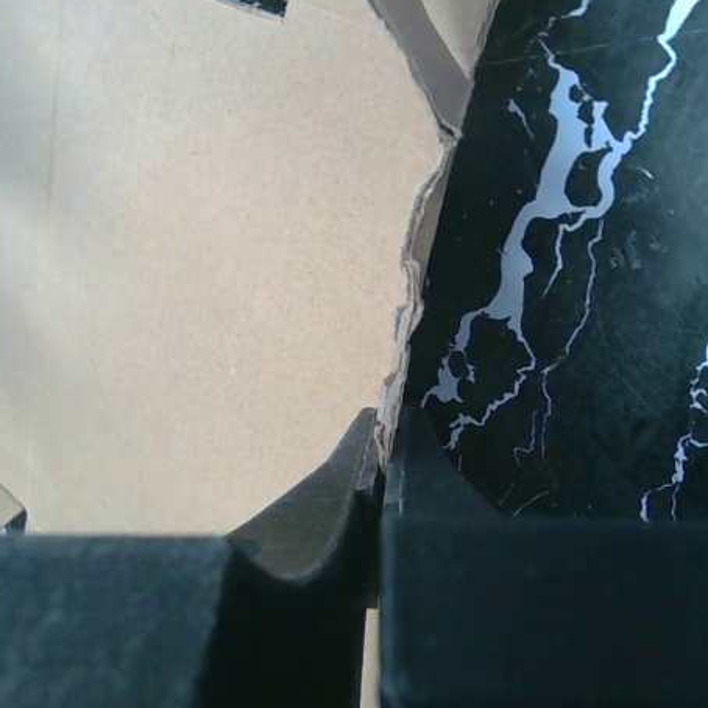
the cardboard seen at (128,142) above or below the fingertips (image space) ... Above
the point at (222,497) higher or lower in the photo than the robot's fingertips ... Lower
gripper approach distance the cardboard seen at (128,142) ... 12.5 centimeters
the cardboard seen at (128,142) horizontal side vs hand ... Left
